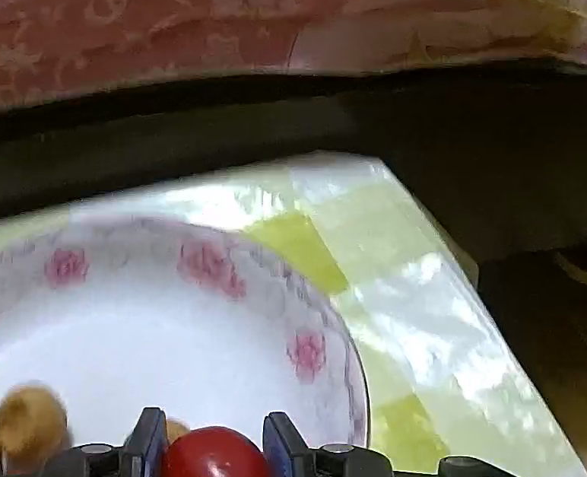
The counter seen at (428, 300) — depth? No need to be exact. 24 cm
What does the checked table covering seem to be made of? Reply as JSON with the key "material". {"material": "plastic"}
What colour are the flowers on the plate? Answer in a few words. Pink
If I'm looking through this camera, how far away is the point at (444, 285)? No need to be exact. 24 cm
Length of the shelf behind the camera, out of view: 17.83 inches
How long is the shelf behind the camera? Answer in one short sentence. The shelf is 17.83 inches long.
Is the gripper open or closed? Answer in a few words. Partly open, around a round object
